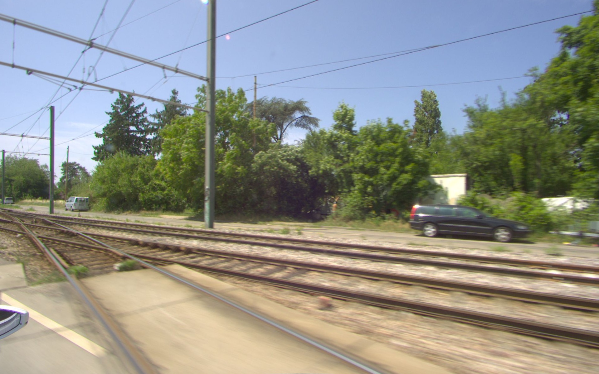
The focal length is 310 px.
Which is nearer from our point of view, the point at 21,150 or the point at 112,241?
the point at 112,241

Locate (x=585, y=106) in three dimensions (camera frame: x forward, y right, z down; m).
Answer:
(13.47, 12.56, -3.65)

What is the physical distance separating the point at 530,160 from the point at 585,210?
4.52m

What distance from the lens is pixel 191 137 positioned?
23097mm

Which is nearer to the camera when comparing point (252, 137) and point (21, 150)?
point (252, 137)

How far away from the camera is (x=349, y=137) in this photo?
2150 centimetres

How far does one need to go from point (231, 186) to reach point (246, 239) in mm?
14768

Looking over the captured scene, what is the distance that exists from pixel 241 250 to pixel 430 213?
29.6 ft

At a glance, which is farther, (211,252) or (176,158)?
(176,158)

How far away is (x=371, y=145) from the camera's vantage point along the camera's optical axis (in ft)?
61.2

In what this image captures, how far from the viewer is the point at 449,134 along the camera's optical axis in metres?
22.7

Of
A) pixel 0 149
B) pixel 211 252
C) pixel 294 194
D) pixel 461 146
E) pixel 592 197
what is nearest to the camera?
pixel 211 252

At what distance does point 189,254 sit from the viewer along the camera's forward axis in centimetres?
922

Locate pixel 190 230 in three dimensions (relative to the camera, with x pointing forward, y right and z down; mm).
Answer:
(15071, -5372, 1774)

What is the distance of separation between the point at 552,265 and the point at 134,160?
37.9 meters

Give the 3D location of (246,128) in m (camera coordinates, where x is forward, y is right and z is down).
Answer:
(28.11, -4.92, -5.64)

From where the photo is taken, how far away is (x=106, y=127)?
59231mm

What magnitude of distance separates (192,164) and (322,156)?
1054 centimetres

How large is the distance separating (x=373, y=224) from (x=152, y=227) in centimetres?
1270

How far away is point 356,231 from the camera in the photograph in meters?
16.7

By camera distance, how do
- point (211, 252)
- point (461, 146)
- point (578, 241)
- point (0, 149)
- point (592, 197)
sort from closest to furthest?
1. point (211, 252)
2. point (578, 241)
3. point (592, 197)
4. point (461, 146)
5. point (0, 149)

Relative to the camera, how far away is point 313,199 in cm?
2704

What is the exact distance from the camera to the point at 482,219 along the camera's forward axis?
12.6m
